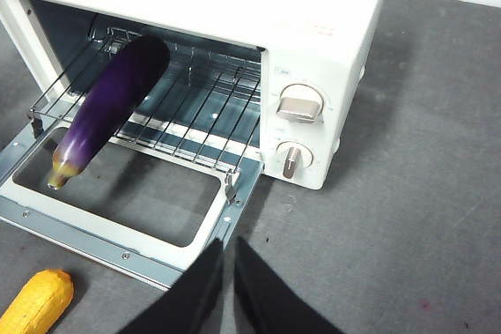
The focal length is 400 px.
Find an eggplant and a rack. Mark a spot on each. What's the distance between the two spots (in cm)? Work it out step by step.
Eggplant: pixel (109, 102), depth ~ 42.6 cm
Rack: pixel (202, 119), depth ~ 50.9 cm
Offset across the image ~ 9.4 cm
Depth offset = 50.9 - 42.6 = 8.3 cm
Straight-line distance = sqrt(offset across the image**2 + depth offset**2) = sqrt(9.4**2 + 8.3**2) = 12.5 cm
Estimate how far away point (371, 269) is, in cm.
40.0
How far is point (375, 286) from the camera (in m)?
0.390
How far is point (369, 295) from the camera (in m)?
0.385
